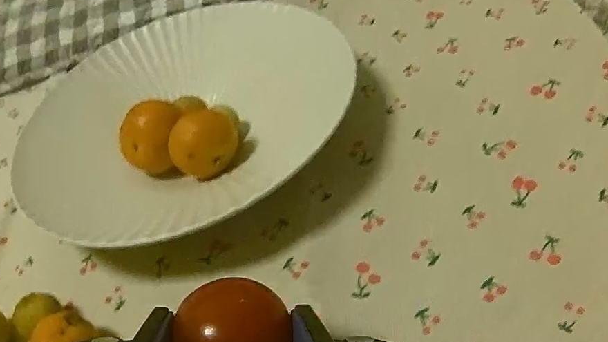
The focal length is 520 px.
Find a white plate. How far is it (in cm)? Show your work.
Pixel: (280, 64)
Edge pixels: (18, 202), (348, 44)
Span in pixels = √((348 - 18)² + (202 - 44)²) = 366 px
True span ≈ 20.7 cm
Distance = focal length × true span / span in pixels = 520 × 20.7 / 366 = 29.4 cm
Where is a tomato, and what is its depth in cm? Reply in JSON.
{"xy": [231, 329], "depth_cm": 12.7}
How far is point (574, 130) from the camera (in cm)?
21.9
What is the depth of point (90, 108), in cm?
34.3
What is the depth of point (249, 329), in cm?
12.7
